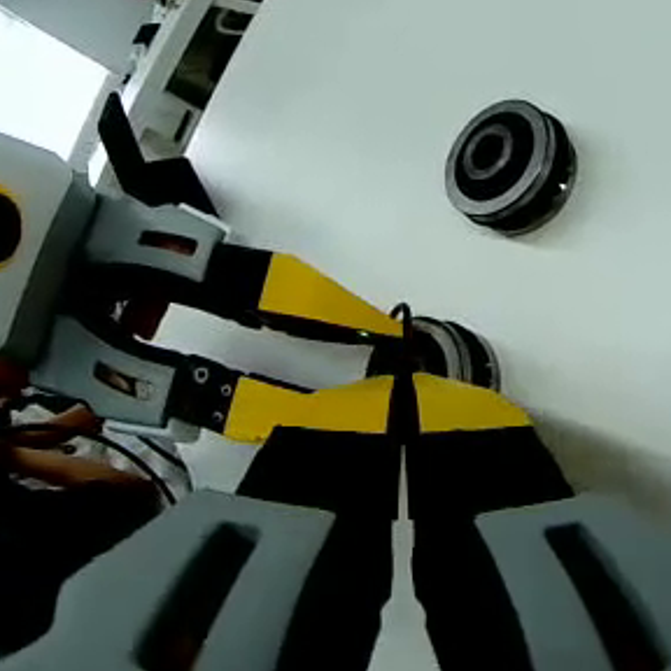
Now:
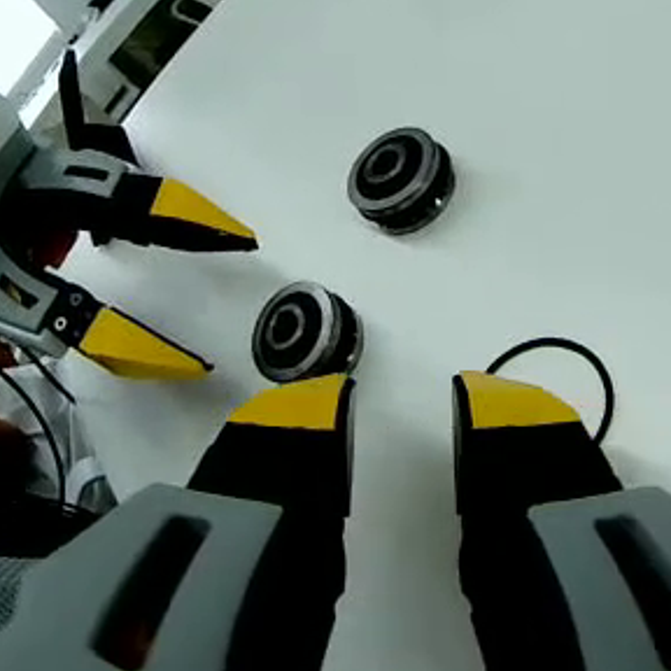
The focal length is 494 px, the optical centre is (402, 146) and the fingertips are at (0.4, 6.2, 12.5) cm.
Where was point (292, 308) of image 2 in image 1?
[414, 358]
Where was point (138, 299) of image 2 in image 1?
[274, 356]
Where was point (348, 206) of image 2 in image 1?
[453, 212]
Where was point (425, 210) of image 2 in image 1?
[550, 200]
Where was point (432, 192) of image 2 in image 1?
[554, 176]
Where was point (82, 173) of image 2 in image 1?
[163, 243]
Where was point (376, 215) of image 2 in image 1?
[490, 219]
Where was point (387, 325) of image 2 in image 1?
[529, 350]
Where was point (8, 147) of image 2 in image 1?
[61, 216]
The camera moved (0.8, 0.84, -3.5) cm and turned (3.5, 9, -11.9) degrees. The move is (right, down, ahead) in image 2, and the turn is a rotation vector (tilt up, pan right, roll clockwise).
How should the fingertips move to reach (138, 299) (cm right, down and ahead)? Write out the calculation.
Same point in image 1: (274, 356)
Lens distortion: too large to triangulate
Estimated depth ≈ 27.4 cm
Right of the camera ≈ -17.0 cm
Down from the camera ≈ 9.8 cm
Offset = (right, down, depth) − fingertips = (-17.0, 9.8, 27.4) − (0.4, 6.2, 12.5) = (-17.4, 3.6, 14.9) cm
Between the fingers? no
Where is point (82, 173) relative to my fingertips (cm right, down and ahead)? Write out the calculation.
Same point in image 1: (163, 243)
Lens distortion: too large to triangulate
Estimated depth ≈ 18.7 cm
Right of the camera ≈ -14.3 cm
Down from the camera ≈ 1.2 cm
Offset = (right, down, depth) − fingertips = (-14.3, 1.2, 18.7) − (0.4, 6.2, 12.5) = (-14.7, -5.0, 6.2) cm
Between the fingers? no
